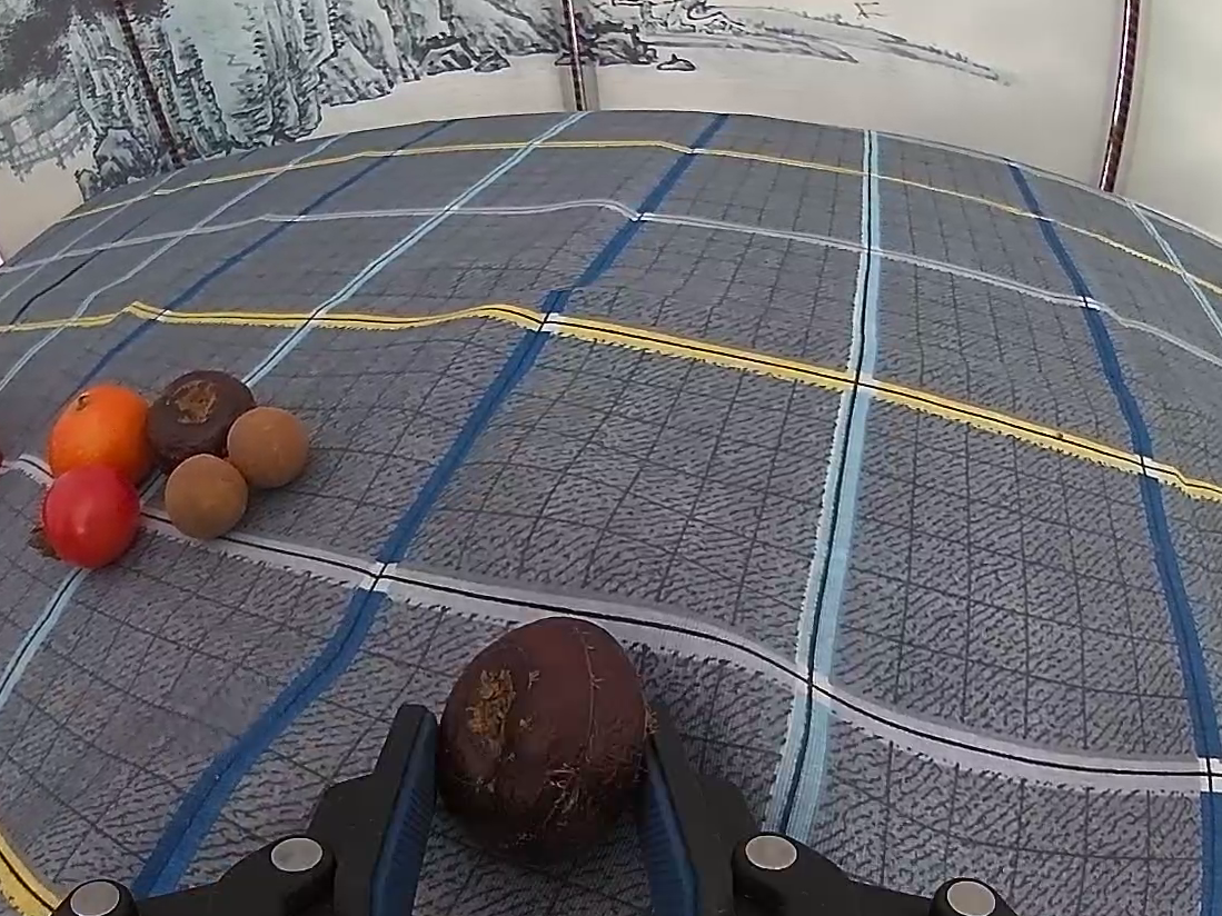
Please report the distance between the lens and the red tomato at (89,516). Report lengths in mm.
169 mm
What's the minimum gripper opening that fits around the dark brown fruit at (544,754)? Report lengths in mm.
34 mm
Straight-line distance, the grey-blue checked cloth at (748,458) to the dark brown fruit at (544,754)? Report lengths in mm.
107 mm
